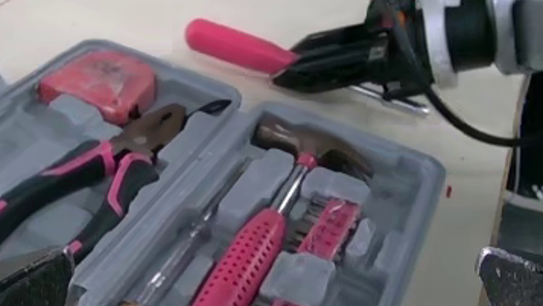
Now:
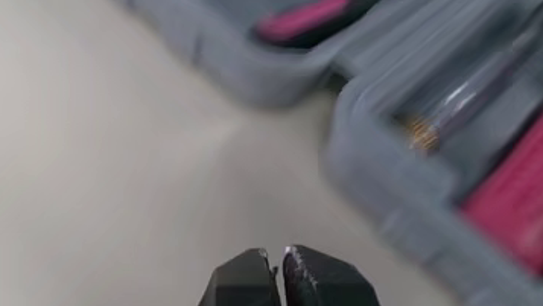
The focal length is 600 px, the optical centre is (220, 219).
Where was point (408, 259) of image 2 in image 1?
out of view
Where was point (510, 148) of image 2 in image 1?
[195, 299]
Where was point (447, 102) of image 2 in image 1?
[149, 285]
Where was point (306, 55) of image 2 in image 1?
hidden
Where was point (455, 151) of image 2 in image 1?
out of view
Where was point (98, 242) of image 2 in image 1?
out of view
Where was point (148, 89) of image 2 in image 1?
out of view
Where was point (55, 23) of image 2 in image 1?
out of view
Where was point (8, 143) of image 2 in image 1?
out of view
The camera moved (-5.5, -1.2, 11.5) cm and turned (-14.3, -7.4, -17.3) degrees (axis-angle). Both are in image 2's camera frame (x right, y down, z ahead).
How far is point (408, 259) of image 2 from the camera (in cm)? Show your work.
Match in image 1: out of view, so can't triangulate
Estimated depth ≈ 14.4 cm
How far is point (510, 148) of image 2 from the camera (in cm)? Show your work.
Match in image 1: (195, 299)
Lens distortion: small
Without the rotation = (195, 299) rotated by (14.3, 7.4, 17.3) degrees = (272, 151)
Disparity in x = 272 - 510 = -238 px
Pixels from centre = 272 - 220 = 52 px
Depth = (focal length · move right - pixels from centre · move ahead) / disparity = (600 · (-5.5) - 52 · 11.5) / (-238) = (-3300 - 598) / (-238) = -3898 / (-238) = 16.4 cm
